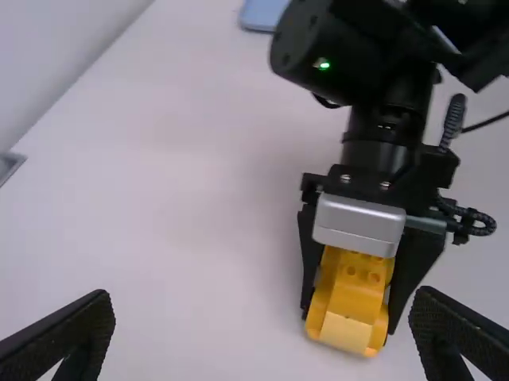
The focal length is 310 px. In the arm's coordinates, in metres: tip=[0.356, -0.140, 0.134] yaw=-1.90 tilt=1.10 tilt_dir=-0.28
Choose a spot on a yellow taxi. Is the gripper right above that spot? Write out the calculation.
Yellow taxi: pixel (349, 295)
Spot straight below the gripper: (284, 375)
Offset right in the image ≈ 0.049 m
Offset up in the image ≈ 0.043 m
Image right, in the arm's axes = (cos(yaw), sin(yaw)) = (cos(-1.90), sin(-1.90)) = (-0.323, -0.946)
Image up, in the arm's axes = (-sin(yaw), cos(yaw)) = (0.946, -0.323)
Move = offset right × image right + offset up × image up = 0.049 × (-0.323, -0.946) + 0.043 × (0.946, -0.323) = (0.025, -0.060) m
New position = tip + move = (0.356, -0.140) + (0.025, -0.060) = (0.381, -0.200) m
Length of the move = √(0.025² + (-0.060)²) = 0.065 m
Lined up (within 0.02 m)? 0.065 ≥ 0.02, so no
